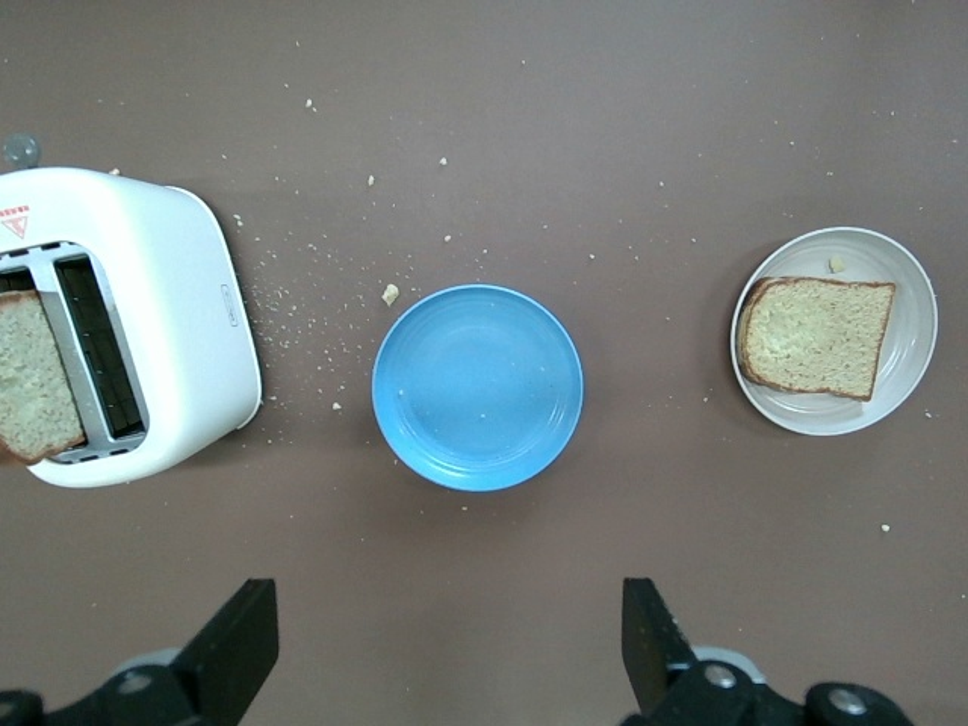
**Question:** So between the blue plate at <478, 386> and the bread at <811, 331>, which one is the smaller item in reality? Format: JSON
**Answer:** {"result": "bread"}

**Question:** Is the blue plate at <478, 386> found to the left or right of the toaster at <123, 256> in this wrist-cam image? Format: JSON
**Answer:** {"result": "right"}

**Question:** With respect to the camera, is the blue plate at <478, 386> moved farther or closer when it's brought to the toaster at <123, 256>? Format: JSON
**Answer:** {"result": "closer"}

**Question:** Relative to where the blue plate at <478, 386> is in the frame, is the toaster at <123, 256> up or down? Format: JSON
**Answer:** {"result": "up"}

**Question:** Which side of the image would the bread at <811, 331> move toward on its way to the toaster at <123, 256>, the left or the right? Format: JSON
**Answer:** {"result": "left"}

